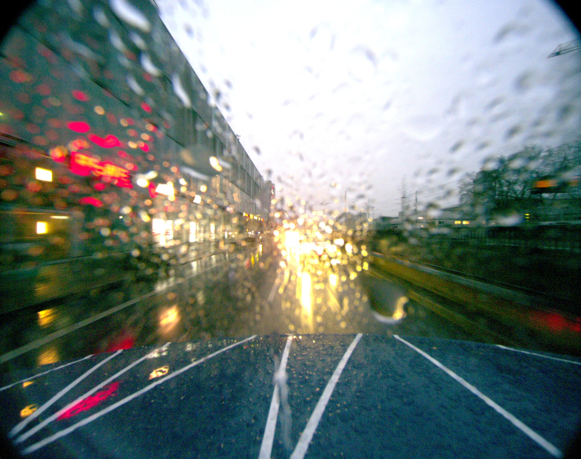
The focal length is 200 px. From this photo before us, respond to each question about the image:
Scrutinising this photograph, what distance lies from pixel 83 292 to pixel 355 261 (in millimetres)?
9696

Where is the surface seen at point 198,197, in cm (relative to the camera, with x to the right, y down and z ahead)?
(-953, -353, 2074)

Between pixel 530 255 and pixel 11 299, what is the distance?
17084mm

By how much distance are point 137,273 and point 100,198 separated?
19.0 feet

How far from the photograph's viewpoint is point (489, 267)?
9132mm

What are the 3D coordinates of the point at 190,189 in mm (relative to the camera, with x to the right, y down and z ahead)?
(-9785, -4104, 19827)

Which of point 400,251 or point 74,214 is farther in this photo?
point 74,214

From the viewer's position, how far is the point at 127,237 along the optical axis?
1257 cm

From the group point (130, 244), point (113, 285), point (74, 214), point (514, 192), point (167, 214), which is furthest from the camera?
point (514, 192)

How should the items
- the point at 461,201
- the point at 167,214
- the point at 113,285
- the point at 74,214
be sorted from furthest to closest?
the point at 461,201 > the point at 167,214 > the point at 74,214 > the point at 113,285

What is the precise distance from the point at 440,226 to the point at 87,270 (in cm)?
8033

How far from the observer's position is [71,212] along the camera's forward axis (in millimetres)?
9363

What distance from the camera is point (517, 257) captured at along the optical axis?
8306 millimetres

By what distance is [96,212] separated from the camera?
10705 millimetres

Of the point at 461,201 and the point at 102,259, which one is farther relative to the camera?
the point at 461,201

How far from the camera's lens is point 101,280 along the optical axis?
7.01 meters

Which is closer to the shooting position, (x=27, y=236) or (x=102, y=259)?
(x=27, y=236)

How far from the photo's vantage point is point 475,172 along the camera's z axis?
1889 inches

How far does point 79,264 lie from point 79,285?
4883 mm

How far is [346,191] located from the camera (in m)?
43.7

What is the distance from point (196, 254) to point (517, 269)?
15667 millimetres

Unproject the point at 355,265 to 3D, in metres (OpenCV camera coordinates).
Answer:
(2.67, 1.41, 8.50)

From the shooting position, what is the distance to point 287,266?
30.7ft
